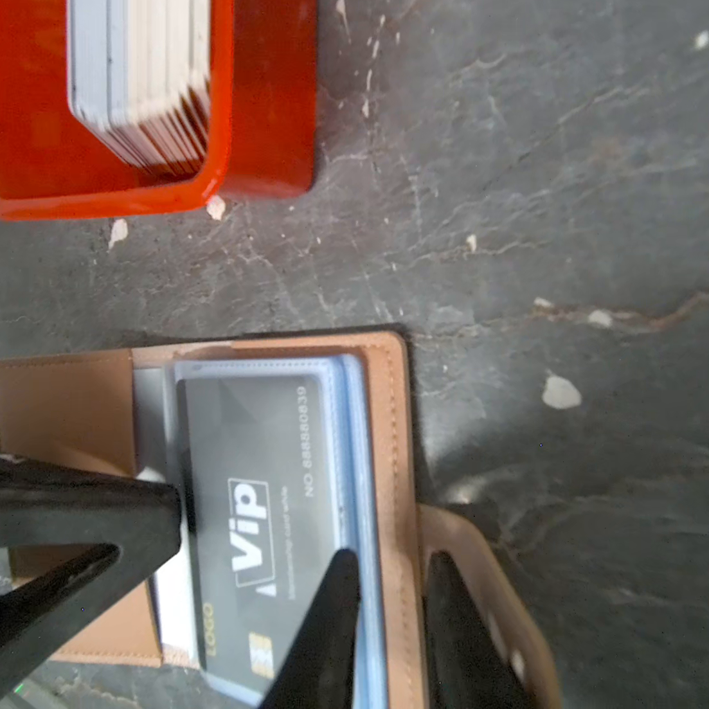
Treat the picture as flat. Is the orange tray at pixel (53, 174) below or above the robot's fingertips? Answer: above
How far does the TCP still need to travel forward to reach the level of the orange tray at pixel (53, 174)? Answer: roughly 7.4cm
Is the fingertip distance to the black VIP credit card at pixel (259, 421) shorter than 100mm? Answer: yes
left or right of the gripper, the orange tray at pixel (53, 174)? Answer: left
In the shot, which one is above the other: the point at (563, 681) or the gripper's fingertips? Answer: the gripper's fingertips
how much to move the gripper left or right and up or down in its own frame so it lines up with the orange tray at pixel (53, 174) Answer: left by 10.0cm, then up by 6.7cm
